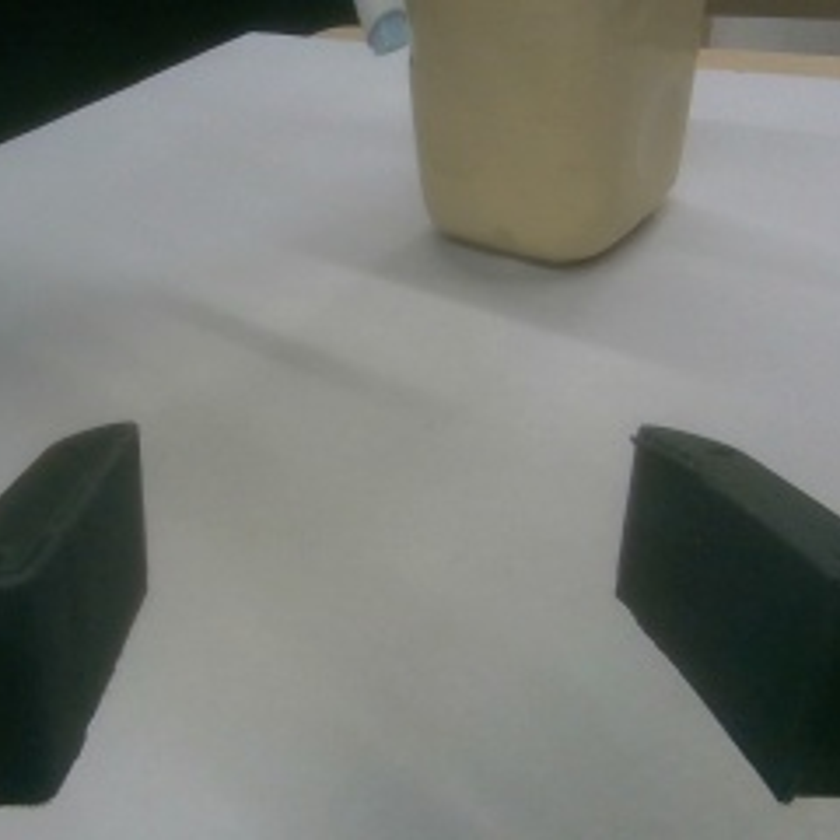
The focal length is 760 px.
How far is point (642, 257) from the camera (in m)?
0.287
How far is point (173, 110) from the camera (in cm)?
51.5
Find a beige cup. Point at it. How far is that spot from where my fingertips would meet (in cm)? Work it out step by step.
Where the fingertips would meet: at (374, 464), depth ≈ 11.2 cm
Beige cup: at (547, 78), depth ≈ 24.1 cm
Ahead = object depth - fingertip depth = 24.1 - 11.2 = 12.9 cm
Right of the fingertips ≈ 6.5 cm
Down from the fingertips ≈ -11.5 cm
Straight-line distance = sqrt(ahead^2 + right^2 + down^2) = sqrt(12.9^2 + 6.5^2 + (-11.5)^2) = 18.5 cm
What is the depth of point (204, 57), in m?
0.605
